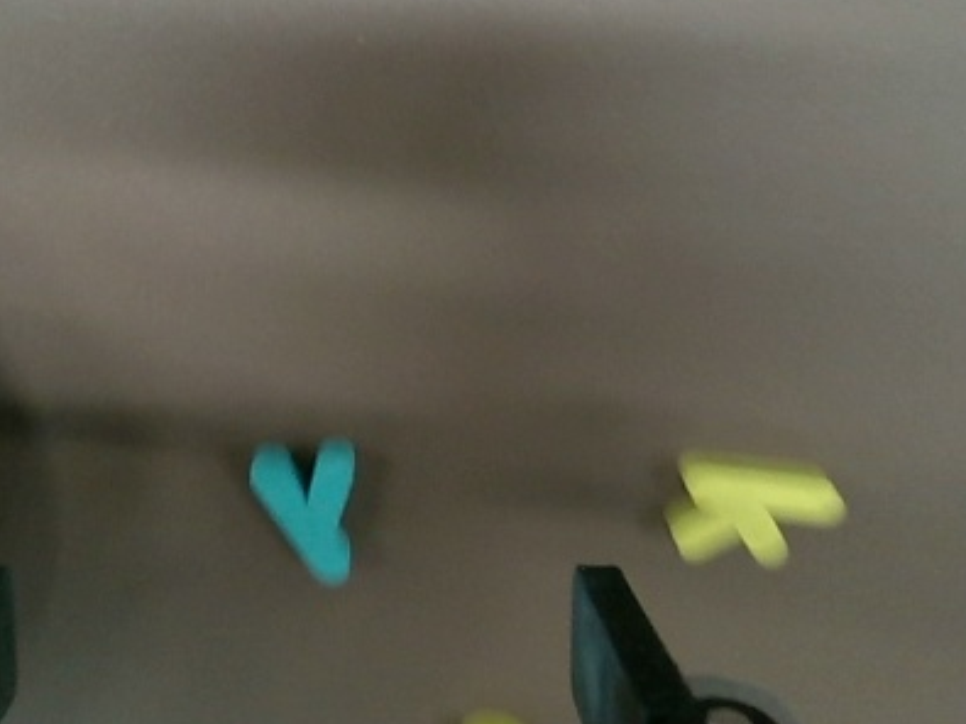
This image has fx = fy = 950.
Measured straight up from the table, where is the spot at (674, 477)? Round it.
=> Approx. 0 cm.
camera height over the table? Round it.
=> Approx. 19 cm.
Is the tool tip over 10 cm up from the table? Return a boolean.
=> False.
